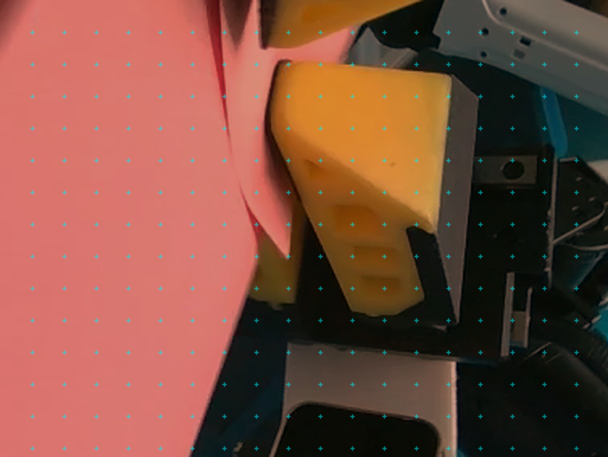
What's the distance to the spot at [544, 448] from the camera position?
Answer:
~22.0 centimeters
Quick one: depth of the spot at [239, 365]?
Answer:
~73.8 centimeters
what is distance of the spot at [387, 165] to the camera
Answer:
~12.1 centimeters
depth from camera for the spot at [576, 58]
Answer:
~46.4 centimeters
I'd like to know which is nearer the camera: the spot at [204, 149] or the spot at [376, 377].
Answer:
The spot at [204, 149]
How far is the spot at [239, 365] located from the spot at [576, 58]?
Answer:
~47.4 centimeters
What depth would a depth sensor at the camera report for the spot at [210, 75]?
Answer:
~8.9 centimeters
